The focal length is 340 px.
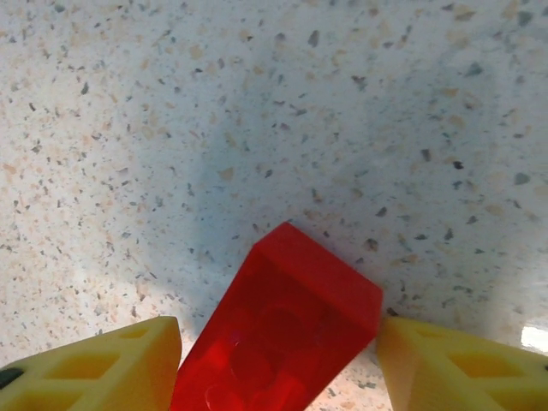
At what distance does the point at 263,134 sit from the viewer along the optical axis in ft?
0.301

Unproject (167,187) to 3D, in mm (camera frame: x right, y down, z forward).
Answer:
(-35, -7, 108)

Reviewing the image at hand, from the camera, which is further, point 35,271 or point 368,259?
point 35,271

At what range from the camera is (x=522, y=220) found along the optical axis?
2.90 inches

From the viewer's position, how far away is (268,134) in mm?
91

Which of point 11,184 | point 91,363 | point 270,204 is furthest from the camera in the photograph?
point 11,184

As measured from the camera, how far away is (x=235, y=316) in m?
0.079

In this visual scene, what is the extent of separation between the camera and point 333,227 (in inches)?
3.56

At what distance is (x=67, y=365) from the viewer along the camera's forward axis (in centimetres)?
6.8

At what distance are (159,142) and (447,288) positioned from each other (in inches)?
3.62

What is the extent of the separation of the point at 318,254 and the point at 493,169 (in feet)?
0.143

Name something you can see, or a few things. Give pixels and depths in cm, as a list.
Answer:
- red lego (291,325): 7.4 cm

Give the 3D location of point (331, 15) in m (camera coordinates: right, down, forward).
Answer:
(0.013, -0.046, 0.079)

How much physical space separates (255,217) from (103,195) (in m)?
0.060

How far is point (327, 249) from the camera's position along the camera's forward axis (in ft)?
0.303

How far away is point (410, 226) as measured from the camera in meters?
0.083
